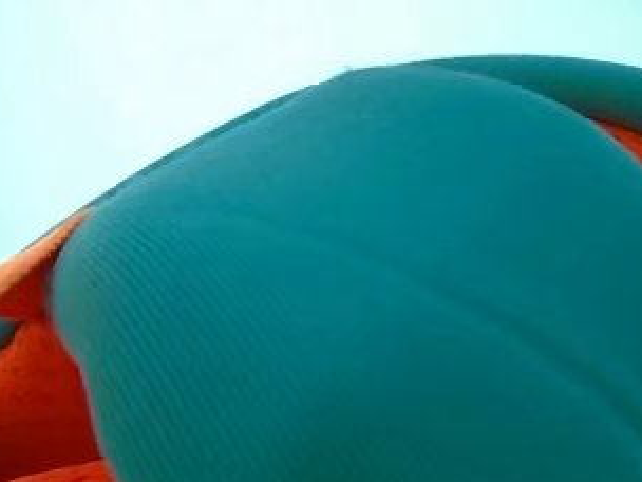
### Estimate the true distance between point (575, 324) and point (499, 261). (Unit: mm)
8 mm

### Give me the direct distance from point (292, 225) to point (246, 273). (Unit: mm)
5 mm

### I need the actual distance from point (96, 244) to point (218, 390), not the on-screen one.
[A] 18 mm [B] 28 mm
A

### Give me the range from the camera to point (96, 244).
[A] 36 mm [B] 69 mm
B

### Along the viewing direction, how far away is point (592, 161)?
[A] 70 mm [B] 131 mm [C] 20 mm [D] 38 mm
A

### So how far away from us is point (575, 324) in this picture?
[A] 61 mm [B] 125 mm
A

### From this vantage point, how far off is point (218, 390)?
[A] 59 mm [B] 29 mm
A

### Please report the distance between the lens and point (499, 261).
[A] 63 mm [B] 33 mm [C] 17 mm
A

